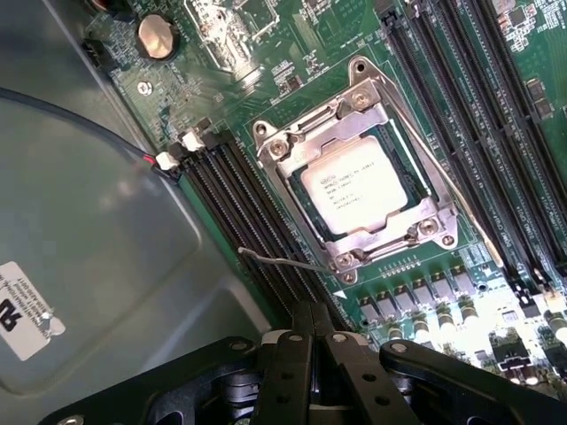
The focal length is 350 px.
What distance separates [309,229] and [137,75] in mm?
128

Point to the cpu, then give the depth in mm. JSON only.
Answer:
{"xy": [354, 184], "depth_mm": 172}

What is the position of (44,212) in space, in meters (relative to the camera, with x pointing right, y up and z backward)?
(-0.094, 0.001, -0.137)

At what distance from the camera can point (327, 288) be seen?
0.681 feet

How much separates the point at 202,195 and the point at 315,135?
0.076 m

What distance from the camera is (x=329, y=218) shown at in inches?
7.15

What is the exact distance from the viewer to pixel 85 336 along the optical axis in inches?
5.15

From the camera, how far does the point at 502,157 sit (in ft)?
0.503

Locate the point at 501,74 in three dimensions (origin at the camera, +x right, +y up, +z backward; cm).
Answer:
(9.1, 5.9, -14.3)

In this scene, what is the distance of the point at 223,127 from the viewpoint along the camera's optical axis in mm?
189

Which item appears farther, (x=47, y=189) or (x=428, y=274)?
(x=428, y=274)

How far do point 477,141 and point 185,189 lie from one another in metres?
0.155

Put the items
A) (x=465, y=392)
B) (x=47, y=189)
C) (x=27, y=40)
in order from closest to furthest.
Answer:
(x=465, y=392), (x=47, y=189), (x=27, y=40)

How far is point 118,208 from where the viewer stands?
0.553 ft

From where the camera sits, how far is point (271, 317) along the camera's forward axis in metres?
0.229

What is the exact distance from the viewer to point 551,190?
0.154 m

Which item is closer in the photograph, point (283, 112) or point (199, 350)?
point (199, 350)

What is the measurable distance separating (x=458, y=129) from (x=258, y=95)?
0.316 ft
